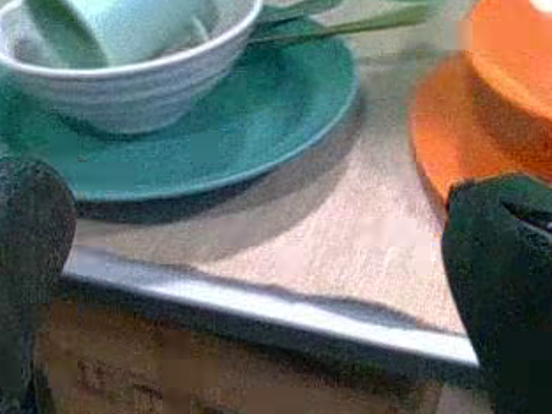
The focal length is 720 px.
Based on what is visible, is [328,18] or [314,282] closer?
[314,282]

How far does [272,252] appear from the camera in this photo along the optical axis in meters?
0.322

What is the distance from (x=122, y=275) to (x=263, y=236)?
0.215 ft

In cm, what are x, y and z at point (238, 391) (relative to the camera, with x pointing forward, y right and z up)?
(53.9, -2.8, -13.4)

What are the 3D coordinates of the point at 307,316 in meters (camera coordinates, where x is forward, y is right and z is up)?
(0.297, 0.012, -0.043)

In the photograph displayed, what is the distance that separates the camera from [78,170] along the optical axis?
0.371 meters

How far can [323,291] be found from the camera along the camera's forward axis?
0.993 ft

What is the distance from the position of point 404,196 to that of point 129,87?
0.140 meters

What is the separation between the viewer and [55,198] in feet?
0.314

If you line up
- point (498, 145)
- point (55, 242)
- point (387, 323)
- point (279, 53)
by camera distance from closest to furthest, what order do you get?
point (55, 242), point (387, 323), point (498, 145), point (279, 53)

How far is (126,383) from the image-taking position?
1.922 ft

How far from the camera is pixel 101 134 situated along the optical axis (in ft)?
1.285

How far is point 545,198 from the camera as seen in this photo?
0.297ft

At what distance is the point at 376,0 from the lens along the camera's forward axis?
53.3 cm

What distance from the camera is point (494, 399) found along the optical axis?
0.299 ft

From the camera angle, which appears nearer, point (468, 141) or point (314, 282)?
point (314, 282)

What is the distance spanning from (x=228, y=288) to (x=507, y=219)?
8.96 inches

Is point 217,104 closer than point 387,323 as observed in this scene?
No

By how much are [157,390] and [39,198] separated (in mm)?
511

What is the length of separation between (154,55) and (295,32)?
0.095 metres

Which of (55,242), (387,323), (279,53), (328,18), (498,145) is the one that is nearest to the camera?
(55,242)

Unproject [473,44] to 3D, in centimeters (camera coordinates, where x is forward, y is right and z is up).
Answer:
(35.4, 9.5, 7.9)

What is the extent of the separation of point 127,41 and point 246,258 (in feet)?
0.437
